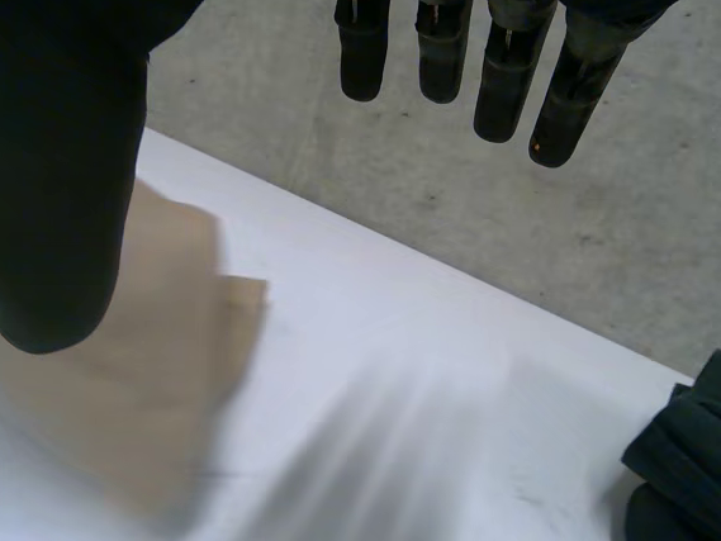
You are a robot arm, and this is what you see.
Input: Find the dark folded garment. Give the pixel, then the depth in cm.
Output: (x=689, y=484), 27.3 cm
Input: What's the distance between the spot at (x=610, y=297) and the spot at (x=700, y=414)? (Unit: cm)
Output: It's about 39.2 cm.
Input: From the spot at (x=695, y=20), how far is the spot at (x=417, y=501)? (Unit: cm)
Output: 57.2 cm
